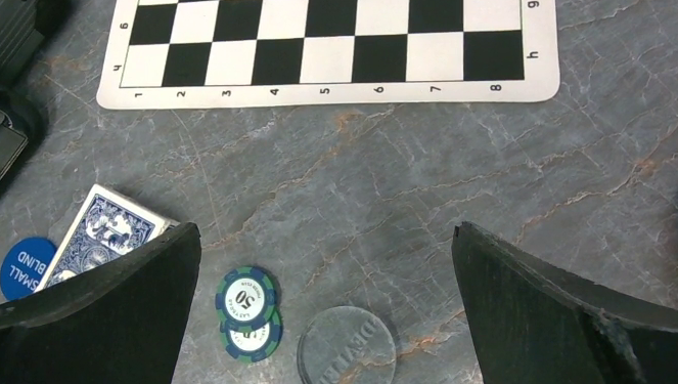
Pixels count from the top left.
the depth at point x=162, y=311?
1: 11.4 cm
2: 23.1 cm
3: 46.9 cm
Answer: 1
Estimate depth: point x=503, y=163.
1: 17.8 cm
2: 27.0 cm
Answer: 2
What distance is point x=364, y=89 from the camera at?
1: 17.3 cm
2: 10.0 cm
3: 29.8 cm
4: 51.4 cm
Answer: 3
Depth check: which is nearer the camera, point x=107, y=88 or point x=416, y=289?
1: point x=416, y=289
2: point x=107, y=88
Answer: 1
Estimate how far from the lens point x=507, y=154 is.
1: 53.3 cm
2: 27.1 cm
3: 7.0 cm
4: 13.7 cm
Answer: 2
